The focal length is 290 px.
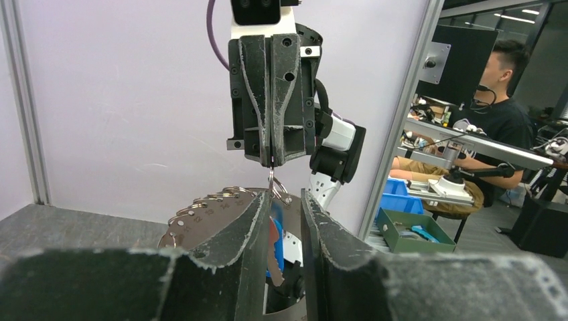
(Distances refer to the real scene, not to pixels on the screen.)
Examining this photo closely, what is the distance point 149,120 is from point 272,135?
29.58 inches

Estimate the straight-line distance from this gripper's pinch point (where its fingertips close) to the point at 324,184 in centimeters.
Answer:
46.4

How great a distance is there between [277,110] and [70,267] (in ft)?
0.578

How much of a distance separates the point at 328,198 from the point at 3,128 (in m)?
0.862

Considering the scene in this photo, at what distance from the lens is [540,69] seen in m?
4.023

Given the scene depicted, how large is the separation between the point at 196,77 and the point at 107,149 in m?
0.356

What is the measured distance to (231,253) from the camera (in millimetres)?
73

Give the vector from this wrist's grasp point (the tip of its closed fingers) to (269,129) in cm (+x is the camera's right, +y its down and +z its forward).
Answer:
(-1.1, -3.9, 3.9)

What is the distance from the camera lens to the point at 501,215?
3238 millimetres

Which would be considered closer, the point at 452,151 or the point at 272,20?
the point at 272,20

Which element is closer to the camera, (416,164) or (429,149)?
(429,149)

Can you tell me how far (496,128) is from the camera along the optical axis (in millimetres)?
1299

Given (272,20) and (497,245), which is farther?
(497,245)

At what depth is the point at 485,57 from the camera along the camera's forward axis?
77.9 cm

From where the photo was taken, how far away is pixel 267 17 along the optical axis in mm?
252

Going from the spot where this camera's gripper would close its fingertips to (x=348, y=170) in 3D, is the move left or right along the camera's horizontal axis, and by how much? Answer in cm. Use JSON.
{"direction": "right", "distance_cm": 12.6}

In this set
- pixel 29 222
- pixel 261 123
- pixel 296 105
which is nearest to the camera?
pixel 261 123

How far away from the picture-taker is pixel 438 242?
974 mm

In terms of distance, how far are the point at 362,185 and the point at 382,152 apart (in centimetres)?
11.6

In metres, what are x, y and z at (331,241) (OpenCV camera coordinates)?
(0.012, 0.023, 0.083)

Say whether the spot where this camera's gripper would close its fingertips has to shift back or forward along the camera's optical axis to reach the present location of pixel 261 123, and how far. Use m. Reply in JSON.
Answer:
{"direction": "forward", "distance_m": 0.042}

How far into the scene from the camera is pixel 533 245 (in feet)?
8.545

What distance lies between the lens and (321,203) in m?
0.601

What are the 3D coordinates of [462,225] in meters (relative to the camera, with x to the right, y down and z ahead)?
(1.021, 0.380, 1.685)

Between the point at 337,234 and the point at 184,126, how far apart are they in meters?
0.807

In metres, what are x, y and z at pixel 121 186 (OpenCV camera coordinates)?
(-0.521, 0.078, 0.897)

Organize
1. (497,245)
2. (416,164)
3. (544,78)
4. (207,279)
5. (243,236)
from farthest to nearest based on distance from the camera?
(544,78)
(497,245)
(416,164)
(243,236)
(207,279)
